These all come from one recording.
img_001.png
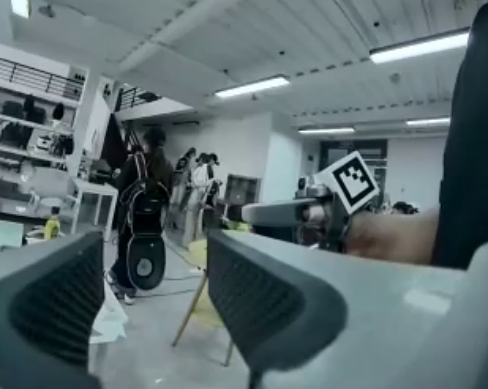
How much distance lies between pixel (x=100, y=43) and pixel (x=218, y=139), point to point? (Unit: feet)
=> 11.2
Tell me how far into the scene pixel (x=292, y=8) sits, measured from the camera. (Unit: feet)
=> 6.3
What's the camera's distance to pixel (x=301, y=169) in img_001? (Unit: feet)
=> 19.7
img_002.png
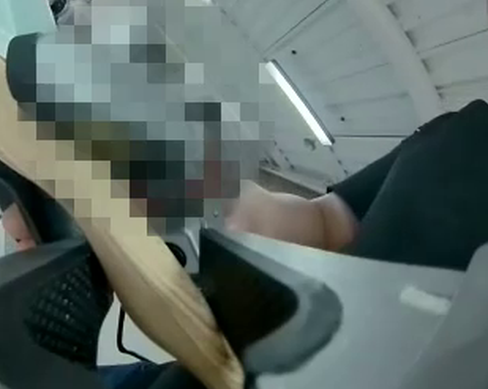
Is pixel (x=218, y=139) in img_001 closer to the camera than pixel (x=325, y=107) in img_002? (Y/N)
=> N
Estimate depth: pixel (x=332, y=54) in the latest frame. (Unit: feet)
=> 7.3
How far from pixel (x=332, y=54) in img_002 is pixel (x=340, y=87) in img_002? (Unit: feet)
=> 1.4
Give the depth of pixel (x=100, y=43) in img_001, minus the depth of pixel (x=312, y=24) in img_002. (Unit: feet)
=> 1.7
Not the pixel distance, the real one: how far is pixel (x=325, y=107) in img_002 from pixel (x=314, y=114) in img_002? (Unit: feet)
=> 1.3
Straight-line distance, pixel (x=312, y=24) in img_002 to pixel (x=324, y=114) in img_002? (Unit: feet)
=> 4.5
